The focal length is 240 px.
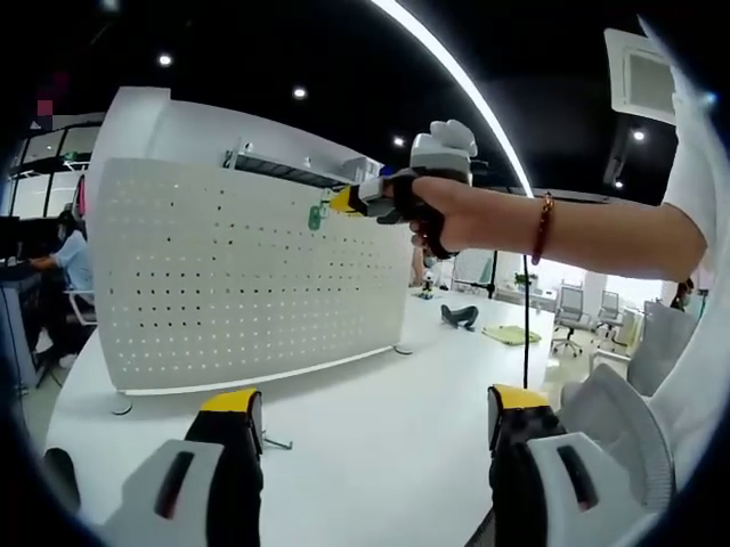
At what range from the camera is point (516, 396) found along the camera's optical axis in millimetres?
85

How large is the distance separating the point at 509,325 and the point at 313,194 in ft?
3.567

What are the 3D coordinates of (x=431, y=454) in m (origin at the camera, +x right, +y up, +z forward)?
(0.087, -0.249, 0.269)

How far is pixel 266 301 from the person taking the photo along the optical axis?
0.392 metres

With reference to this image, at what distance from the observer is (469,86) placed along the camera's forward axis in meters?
1.431

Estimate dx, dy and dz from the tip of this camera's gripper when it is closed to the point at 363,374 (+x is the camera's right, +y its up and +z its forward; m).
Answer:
(-0.013, -0.158, 0.376)

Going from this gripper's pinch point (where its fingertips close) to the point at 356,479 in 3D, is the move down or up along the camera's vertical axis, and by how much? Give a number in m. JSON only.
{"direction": "down", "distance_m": 0.191}

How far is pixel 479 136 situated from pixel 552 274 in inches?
130.09

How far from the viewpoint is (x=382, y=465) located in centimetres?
24.5

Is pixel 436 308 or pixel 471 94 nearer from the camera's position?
pixel 436 308

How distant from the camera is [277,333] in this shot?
0.416 metres

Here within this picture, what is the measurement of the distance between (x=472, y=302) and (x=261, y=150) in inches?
109.18

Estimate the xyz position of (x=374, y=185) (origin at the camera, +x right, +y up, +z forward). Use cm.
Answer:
(0.4, 10.2, 24.9)

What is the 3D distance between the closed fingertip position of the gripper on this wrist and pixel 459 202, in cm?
16.2

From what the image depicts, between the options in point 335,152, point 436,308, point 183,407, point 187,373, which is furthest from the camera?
point 335,152

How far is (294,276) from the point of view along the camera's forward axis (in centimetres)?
42.4

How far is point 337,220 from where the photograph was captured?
46.8 cm

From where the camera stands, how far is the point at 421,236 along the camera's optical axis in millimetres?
270

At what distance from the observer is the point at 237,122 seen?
2.073m

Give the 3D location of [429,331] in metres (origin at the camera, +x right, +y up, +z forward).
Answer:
(0.221, -0.195, 0.874)

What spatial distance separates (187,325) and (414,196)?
0.374m

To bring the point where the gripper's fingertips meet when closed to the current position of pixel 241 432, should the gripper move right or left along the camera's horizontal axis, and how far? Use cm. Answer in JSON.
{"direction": "left", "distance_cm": 4.4}

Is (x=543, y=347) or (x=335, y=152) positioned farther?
(x=335, y=152)

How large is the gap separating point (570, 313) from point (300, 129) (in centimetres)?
465.8

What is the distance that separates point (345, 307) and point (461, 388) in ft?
1.042

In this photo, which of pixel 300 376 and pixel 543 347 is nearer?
pixel 300 376

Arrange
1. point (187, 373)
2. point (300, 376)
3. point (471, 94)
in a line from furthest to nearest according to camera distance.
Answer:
point (471, 94), point (300, 376), point (187, 373)
